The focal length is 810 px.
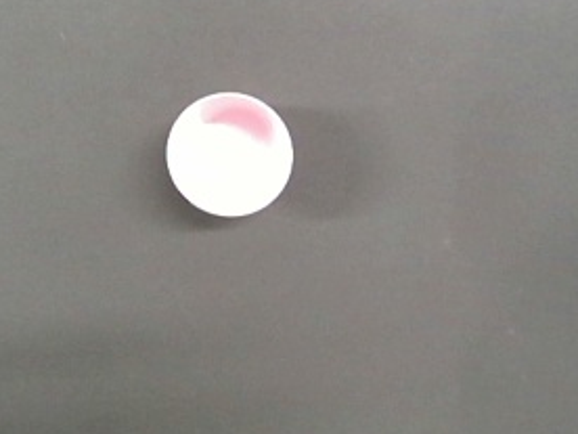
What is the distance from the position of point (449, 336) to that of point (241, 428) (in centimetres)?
17.2

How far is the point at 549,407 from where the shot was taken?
2.050ft

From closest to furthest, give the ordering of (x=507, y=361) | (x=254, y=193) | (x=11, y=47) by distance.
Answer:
(x=254, y=193), (x=11, y=47), (x=507, y=361)

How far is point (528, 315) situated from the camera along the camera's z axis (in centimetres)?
61.2

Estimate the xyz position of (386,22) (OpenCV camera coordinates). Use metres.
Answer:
(0.070, -0.139, 0.573)

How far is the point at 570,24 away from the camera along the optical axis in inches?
22.66

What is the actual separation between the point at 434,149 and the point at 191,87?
7.14 inches

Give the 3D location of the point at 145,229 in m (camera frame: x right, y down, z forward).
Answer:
(-0.104, 0.009, 0.596)

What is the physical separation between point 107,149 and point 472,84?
0.876 ft

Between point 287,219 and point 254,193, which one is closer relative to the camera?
point 254,193

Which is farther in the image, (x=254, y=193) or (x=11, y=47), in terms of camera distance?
(x=11, y=47)

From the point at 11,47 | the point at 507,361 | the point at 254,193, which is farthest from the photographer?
the point at 507,361

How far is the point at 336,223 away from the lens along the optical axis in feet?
1.96

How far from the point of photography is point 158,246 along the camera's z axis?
0.60 m

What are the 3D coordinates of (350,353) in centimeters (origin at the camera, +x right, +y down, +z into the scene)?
(4.7, 10.2, 61.5)

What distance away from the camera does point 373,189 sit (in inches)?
23.39

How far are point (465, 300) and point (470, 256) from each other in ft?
0.11

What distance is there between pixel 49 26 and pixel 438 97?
28.1 centimetres

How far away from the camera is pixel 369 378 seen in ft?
2.03

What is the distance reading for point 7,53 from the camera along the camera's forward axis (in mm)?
573

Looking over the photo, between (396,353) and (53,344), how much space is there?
25.6cm

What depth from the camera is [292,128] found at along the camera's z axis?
1.922ft
